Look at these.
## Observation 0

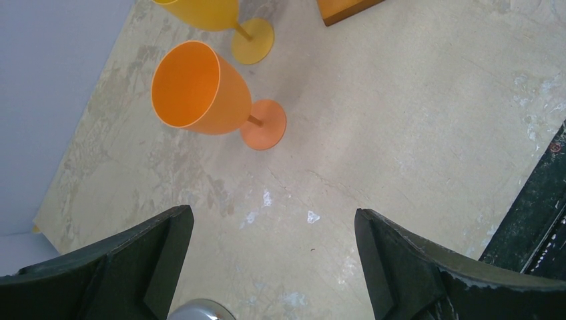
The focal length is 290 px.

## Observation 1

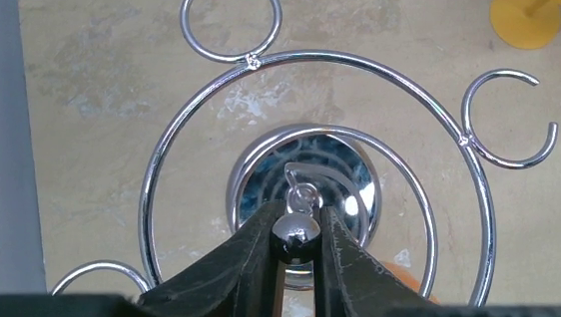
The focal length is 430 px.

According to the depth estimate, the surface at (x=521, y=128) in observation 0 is 30.0cm from the camera.
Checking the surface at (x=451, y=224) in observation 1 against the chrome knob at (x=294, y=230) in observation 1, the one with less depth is the chrome knob at (x=294, y=230) in observation 1.
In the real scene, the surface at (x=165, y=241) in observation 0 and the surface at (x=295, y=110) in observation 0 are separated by 31.2cm, point to point.
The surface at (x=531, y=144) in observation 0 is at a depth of 29.5cm.
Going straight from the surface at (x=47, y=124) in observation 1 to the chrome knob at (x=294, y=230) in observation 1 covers 41.7cm.
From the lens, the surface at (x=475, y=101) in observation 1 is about 41.4cm away.
